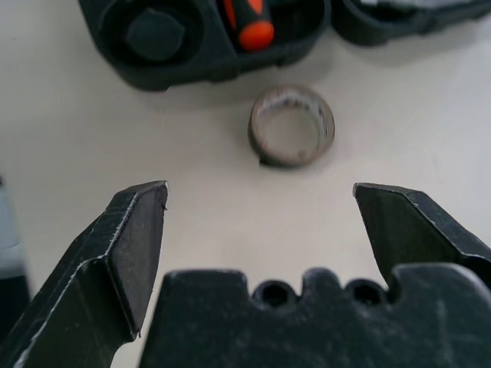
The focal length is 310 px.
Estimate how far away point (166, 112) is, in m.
0.188
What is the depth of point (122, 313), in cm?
6.5
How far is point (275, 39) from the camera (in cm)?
18.9
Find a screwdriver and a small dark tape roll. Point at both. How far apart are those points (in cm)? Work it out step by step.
Screwdriver: pixel (249, 17), depth ≈ 17.8 cm
Small dark tape roll: pixel (290, 96), depth ≈ 18.7 cm
Gap in the image plane ≈ 5.1 cm
Depth gap = 18.7 − 17.8 = 0.9 cm
Straight-line distance = √(gap in the image plane² + depth gap²) = √(5.1² + 0.9²) = 5.2 cm
